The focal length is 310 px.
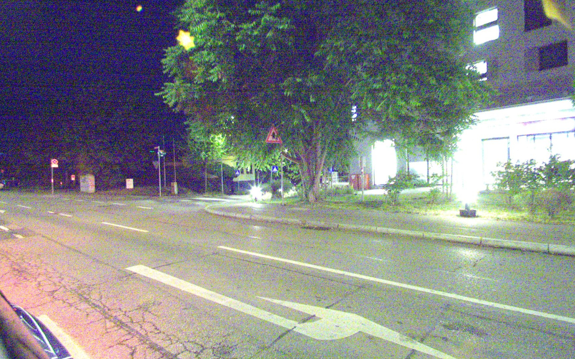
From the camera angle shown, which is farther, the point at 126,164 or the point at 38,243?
the point at 126,164

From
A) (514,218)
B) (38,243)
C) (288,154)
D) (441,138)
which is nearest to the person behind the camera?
(38,243)

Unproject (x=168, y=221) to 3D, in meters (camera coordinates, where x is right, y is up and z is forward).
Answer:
(-4.01, -1.38, 10.47)

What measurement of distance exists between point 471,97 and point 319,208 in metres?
5.85

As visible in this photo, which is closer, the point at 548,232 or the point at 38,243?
the point at 548,232

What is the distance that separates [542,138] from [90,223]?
21.7 metres

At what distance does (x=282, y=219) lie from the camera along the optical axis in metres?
9.58

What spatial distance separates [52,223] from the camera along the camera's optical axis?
10.4 metres

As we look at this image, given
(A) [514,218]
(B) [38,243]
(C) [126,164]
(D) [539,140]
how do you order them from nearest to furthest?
(B) [38,243], (A) [514,218], (D) [539,140], (C) [126,164]

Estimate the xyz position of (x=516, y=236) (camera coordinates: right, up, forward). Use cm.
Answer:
(462, -111, 628)

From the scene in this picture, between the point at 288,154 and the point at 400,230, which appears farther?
the point at 288,154

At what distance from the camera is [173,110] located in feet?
36.7

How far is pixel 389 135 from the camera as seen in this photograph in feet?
39.2

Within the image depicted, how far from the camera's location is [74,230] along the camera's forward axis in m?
8.91

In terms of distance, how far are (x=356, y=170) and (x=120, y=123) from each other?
2333cm

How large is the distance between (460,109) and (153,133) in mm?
29036

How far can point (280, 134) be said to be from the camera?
11.4 m

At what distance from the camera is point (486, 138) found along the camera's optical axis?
60.9 ft

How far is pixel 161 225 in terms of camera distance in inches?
367

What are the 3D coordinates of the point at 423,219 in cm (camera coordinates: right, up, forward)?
(371, -106, 849)

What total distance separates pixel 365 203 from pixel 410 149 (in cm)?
283

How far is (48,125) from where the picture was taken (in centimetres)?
3672

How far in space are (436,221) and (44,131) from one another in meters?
46.4
